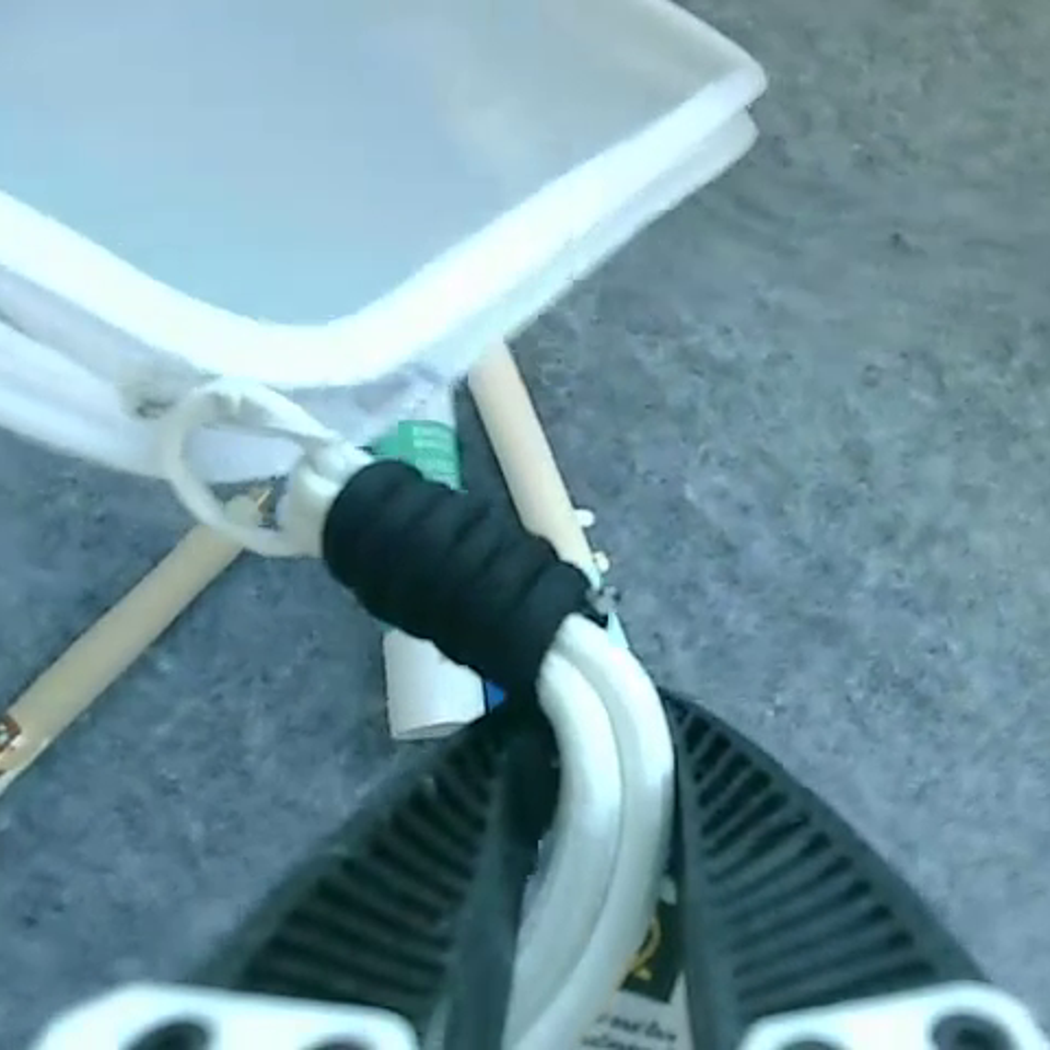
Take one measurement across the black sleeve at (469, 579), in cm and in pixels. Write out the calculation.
Physical size ≈ 3.0 cm
Edge pixels: (335, 503), (557, 630)
Size in pixels = √((557 − 335)² + (630 − 503)²) = 256 px
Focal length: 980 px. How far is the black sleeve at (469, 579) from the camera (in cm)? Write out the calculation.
Distance from the camera = focal length × physical size / size in pixels = 980 × 3.0 / 256 = 11.5 cm
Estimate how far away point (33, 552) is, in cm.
21.8
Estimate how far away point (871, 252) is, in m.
0.269
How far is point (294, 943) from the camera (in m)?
0.081
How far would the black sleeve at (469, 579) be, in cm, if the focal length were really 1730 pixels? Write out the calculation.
Distance from the camera = focal length × physical size / size in pixels = 1730 × 3.0 / 256 = 20.3 cm
